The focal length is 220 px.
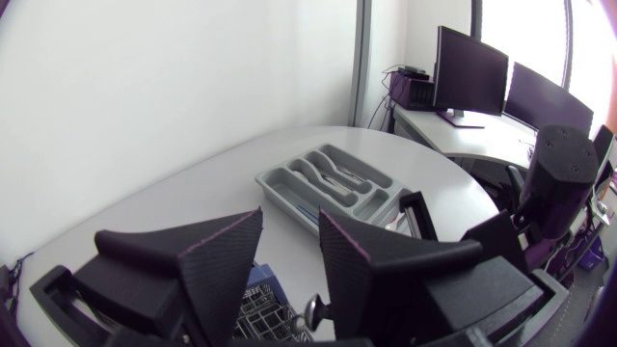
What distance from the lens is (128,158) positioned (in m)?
0.524

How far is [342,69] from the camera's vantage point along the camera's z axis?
1.152 meters

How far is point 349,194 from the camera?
1.722ft

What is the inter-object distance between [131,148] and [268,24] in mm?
643

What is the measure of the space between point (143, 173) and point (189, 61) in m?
0.389

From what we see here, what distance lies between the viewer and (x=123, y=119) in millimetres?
475

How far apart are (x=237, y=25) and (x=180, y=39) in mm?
207

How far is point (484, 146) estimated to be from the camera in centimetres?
83.6

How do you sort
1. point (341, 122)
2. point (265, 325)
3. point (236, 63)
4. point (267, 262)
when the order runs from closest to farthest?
point (265, 325), point (267, 262), point (236, 63), point (341, 122)

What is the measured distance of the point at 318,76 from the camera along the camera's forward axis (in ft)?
3.373

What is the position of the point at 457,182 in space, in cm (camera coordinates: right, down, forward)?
(54.6, 8.8, 61.1)

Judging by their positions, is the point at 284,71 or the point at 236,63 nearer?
the point at 236,63

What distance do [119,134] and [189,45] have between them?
341 mm

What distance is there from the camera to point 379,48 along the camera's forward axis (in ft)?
4.586

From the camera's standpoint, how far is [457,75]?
902mm

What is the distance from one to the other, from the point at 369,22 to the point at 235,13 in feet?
1.681

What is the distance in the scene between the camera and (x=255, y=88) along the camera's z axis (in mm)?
795

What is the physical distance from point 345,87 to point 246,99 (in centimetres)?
68.8

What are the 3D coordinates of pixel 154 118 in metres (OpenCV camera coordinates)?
(-0.440, -0.119, 0.553)

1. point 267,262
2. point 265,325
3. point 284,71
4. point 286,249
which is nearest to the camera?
point 265,325

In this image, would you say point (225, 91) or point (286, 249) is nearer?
point (286, 249)

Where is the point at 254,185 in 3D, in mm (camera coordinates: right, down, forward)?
(-130, 81, 615)
